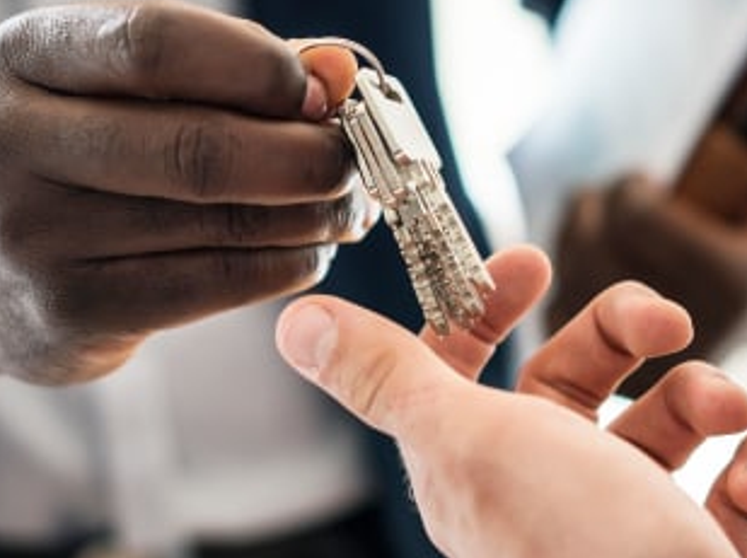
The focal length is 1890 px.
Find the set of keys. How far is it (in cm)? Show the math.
Position in the image: (414, 196)
Endpoints: (349, 42), (467, 324)
Size in the image = √((467 − 349)² + (324 − 42)²) = 306 px
Actual size ≈ 6.2 cm
Depth = focal length × actual size ÷ size in the image = 1890 × 6.2 ÷ 306 = 38.3 cm
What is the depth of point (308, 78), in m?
0.381
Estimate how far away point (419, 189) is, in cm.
37.9
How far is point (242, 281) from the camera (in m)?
0.405
